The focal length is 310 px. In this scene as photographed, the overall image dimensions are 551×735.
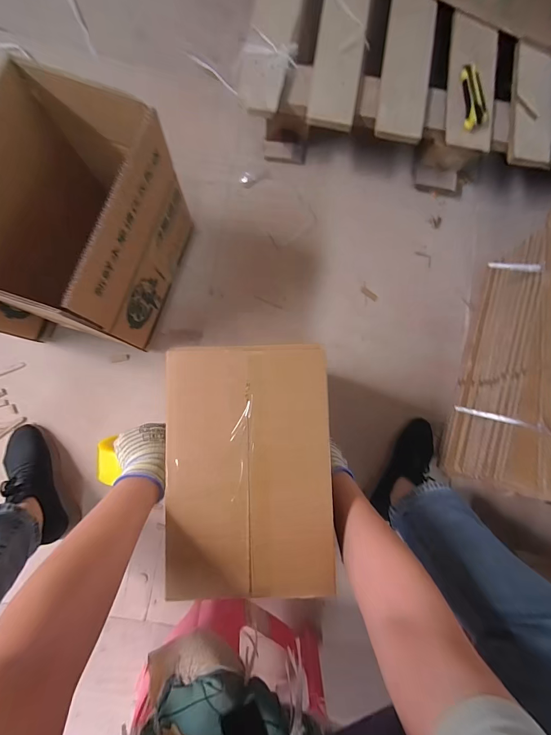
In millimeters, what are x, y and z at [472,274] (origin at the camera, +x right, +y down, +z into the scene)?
(488, -230, 777)

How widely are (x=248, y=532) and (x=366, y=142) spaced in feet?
3.007

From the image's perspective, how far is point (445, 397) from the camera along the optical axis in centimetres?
73.9

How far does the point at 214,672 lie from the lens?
1.279ft

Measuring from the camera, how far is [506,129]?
69.1 cm

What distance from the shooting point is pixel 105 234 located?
15.96 inches

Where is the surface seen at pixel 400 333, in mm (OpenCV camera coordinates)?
(304, -81, 764)

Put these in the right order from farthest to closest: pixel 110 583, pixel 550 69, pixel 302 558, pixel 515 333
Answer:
pixel 550 69 → pixel 515 333 → pixel 302 558 → pixel 110 583

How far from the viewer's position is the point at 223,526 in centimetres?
37.1

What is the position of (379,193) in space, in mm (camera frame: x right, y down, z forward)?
(261, -437, 789)

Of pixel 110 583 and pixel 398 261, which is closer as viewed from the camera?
pixel 110 583

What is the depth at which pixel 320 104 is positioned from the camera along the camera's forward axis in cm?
64.3

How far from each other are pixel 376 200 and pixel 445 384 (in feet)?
1.579

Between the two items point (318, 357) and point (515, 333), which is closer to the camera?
point (318, 357)

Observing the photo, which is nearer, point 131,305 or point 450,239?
point 131,305

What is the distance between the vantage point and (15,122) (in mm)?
432

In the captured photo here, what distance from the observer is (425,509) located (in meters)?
0.530

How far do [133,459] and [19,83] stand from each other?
1.731ft

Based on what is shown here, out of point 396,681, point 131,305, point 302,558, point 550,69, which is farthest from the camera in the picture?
point 550,69

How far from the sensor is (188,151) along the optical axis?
2.895ft

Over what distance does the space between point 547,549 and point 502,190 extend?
2.840ft

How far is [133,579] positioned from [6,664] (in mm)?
534

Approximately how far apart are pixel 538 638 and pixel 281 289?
2.103 ft
